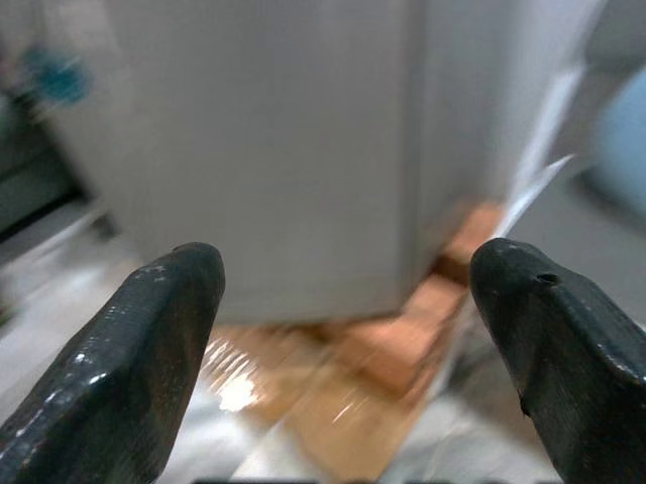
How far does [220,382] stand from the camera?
91.1 centimetres

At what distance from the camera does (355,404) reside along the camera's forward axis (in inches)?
33.05

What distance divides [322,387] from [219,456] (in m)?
0.240

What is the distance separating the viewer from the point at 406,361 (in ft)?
2.514

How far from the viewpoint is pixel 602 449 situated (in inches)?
2.43

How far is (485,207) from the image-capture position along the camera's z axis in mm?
925

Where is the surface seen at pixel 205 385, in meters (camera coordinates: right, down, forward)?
(-0.268, 0.319, 0.912)

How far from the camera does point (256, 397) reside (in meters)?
0.872

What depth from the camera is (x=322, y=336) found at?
37.74 inches

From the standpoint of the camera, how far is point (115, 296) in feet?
0.231

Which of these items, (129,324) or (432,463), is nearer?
(129,324)

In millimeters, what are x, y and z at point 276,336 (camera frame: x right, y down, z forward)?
(-119, 223, 975)

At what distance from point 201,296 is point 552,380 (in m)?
0.067

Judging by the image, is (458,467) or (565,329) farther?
(458,467)

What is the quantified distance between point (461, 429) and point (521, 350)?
0.825 meters

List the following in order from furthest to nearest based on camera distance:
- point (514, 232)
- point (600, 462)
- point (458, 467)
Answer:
point (458, 467) > point (514, 232) > point (600, 462)

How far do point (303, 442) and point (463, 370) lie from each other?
1.197ft

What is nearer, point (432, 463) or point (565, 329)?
point (565, 329)

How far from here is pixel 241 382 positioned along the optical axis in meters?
0.901

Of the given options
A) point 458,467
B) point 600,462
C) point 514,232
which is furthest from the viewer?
point 458,467

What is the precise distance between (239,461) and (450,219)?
24.82 inches

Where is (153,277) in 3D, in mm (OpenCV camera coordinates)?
(-31, 6, 73)

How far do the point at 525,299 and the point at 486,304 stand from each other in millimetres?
17
